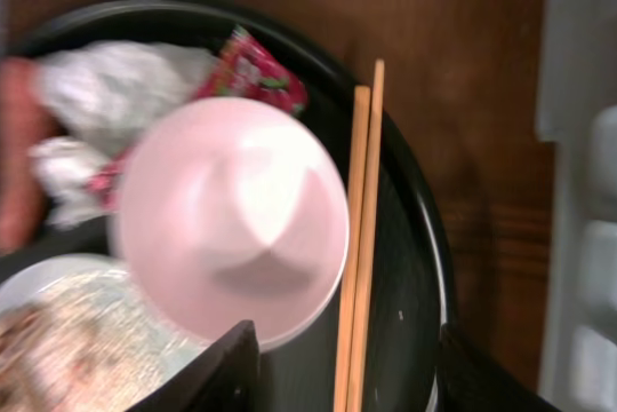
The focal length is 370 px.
sideways offset of the chopsticks at (x=361, y=229) from fingertips - Right by 1 cm.
the bowl at (x=235, y=218) L-R distance from jaws - Left by 6 cm.
the bowl at (x=235, y=218) distance from lens - 22 cm.
